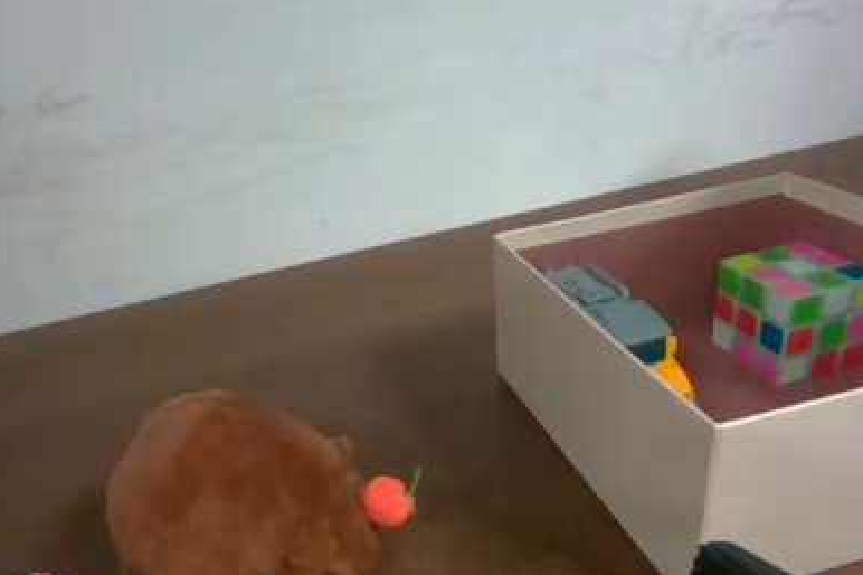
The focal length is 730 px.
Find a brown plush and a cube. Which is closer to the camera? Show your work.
Brown plush: pixel (235, 486), depth ≈ 28.3 cm
Cube: pixel (797, 294), depth ≈ 37.8 cm
Compare the depths: 28.3 < 37.8
Closer to the camera: brown plush
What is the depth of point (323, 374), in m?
0.478
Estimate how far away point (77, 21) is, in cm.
51.2
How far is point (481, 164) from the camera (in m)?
0.645
